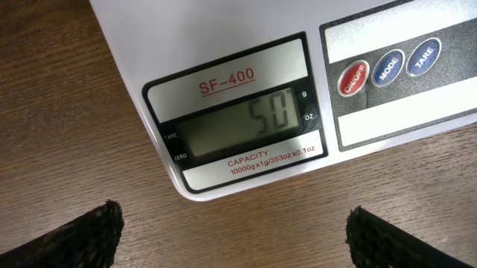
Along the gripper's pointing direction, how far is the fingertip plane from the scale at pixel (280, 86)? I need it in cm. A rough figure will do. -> For the fingertips to be even with the scale at pixel (280, 86), the arm must advance 3 centimeters.
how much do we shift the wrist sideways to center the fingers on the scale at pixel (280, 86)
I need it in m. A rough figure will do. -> For the fingers to line up with the scale at pixel (280, 86), the hand should shift 0.02 meters to the right.
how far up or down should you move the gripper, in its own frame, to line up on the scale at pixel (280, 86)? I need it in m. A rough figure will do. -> The up/down offset of the scale at pixel (280, 86) from the tool axis, in the end effector's frame, is 0.05 meters up.
